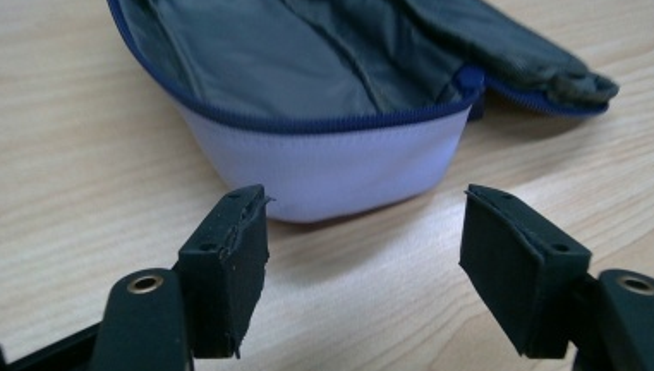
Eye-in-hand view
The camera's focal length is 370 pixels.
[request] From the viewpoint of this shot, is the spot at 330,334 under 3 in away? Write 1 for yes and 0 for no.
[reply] 0
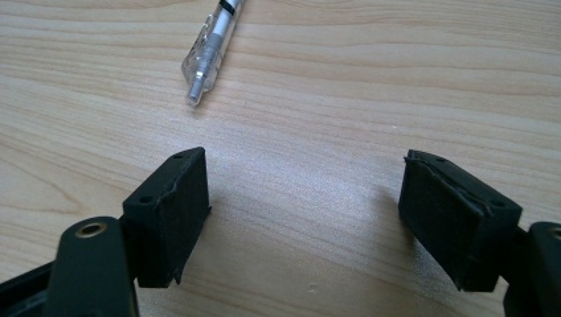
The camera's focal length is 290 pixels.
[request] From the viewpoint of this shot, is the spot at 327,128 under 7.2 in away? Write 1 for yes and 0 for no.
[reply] 1
